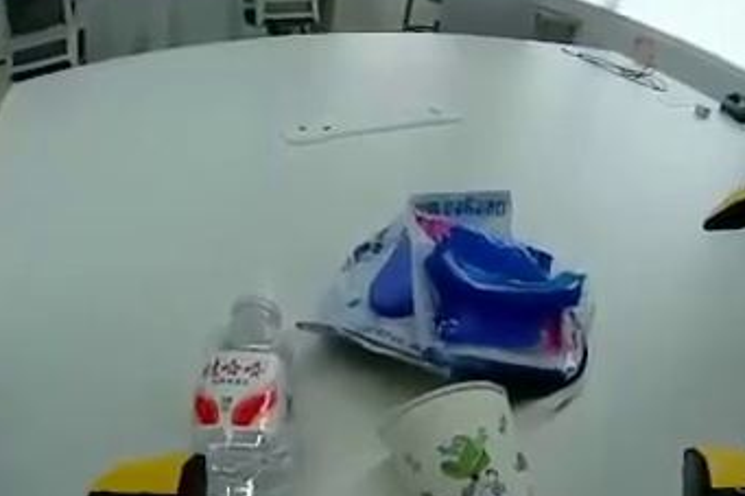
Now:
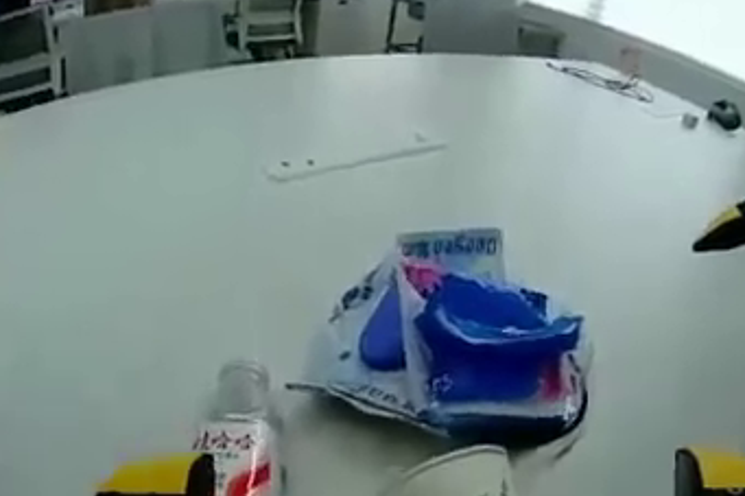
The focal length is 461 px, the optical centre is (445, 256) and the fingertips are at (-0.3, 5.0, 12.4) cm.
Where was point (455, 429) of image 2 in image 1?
[458, 369]
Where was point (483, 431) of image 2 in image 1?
[485, 374]
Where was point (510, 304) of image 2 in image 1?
[516, 259]
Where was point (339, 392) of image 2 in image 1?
[347, 331]
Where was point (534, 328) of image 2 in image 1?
[538, 282]
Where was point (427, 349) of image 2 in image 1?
[435, 292]
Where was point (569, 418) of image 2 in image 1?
[568, 372]
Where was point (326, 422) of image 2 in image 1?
[334, 362]
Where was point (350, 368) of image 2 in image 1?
[359, 314]
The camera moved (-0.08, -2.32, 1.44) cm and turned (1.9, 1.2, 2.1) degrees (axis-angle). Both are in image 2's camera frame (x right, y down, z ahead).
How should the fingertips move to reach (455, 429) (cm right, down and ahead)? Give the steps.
Same point in image 1: (458, 369)
Lens distortion: too large to triangulate
Estimated depth ≈ 24.7 cm
Right of the camera ≈ 0.6 cm
Down from the camera ≈ 9.8 cm
Offset = (right, down, depth) − fingertips = (0.6, 9.8, 24.7) − (-0.3, 5.0, 12.4) = (0.9, 4.8, 12.3) cm
Between the fingers? no
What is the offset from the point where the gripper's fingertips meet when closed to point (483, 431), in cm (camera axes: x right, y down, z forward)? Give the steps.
Same point in image 1: (485, 374)
Lens distortion: too large to triangulate
Estimated depth ≈ 27.8 cm
Right of the camera ≈ 2.5 cm
Down from the camera ≈ 11.2 cm
Offset = (right, down, depth) − fingertips = (2.5, 11.2, 27.8) − (-0.3, 5.0, 12.4) = (2.8, 6.2, 15.4) cm
Between the fingers? no
